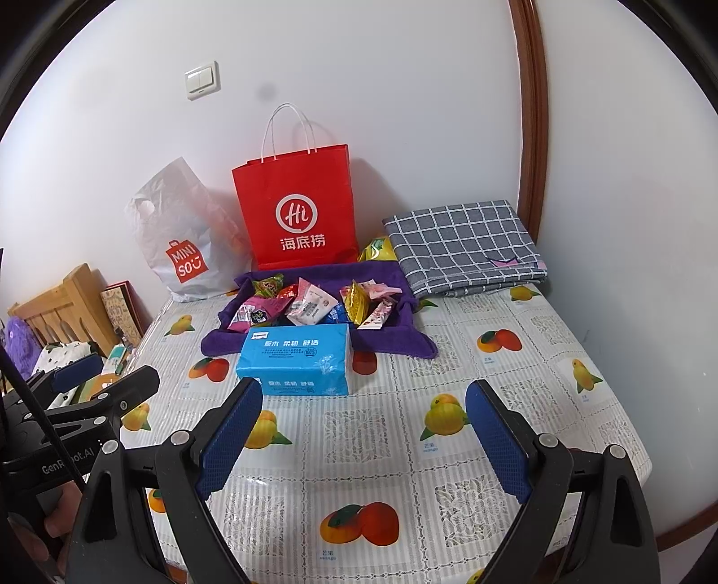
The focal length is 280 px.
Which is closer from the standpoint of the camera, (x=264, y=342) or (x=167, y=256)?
(x=264, y=342)

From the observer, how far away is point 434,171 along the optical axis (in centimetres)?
60.4

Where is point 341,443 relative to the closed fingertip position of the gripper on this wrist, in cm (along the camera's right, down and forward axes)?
(-2.9, 13.1, 17.7)

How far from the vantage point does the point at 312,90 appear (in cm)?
46.8

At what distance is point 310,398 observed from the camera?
1.199 feet

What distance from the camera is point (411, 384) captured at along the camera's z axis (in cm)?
37.3

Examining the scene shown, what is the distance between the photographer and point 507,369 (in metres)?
0.371

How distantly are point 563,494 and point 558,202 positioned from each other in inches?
28.22

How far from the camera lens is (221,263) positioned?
0.541 m

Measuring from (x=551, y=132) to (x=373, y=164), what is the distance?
18.56 inches

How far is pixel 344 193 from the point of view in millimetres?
502

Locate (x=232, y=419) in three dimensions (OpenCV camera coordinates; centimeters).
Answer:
(-4.6, 4.0, 8.3)

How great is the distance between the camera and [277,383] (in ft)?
1.158

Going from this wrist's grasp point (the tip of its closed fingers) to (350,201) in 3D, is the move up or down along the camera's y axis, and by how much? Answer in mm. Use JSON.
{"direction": "up", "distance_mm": 239}

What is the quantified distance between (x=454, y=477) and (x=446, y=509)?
0.040 metres

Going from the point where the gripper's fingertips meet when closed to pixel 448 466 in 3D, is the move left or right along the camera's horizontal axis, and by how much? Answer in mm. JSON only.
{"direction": "right", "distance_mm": 95}

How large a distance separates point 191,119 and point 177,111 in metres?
0.053

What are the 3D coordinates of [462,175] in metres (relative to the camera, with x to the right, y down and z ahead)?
(0.247, -0.327, 0.611)

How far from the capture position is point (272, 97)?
18.34 inches

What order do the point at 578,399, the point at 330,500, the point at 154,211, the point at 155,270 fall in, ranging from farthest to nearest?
the point at 155,270 > the point at 154,211 > the point at 578,399 > the point at 330,500

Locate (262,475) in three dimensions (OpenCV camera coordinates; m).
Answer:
(-0.123, 0.203, 0.270)

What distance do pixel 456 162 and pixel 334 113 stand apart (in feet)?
1.036

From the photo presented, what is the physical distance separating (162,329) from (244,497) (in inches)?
17.45

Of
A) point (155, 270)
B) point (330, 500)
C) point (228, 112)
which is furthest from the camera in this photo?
point (155, 270)

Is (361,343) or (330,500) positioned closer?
(330,500)

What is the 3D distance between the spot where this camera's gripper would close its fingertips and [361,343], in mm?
293

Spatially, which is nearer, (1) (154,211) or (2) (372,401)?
(2) (372,401)
